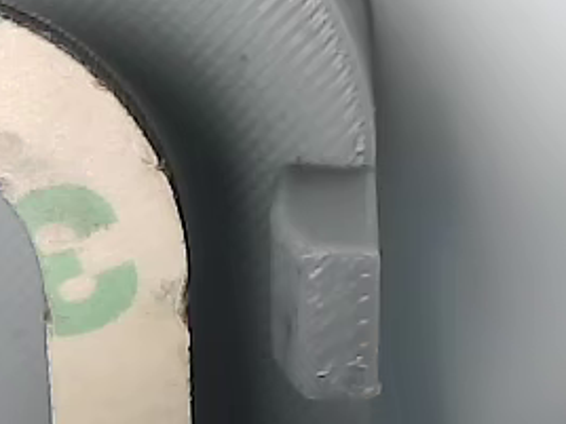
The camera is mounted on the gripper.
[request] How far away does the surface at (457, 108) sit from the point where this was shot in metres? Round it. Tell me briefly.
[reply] 0.18 m.
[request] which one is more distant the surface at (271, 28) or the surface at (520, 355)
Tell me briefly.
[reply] The surface at (520, 355) is more distant.
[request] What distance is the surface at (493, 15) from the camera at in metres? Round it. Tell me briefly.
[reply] Approximately 0.17 m.
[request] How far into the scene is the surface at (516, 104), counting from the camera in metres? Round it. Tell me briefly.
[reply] Close to 0.18 m.
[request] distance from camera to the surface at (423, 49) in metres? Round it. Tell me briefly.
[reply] Its depth is about 0.18 m.
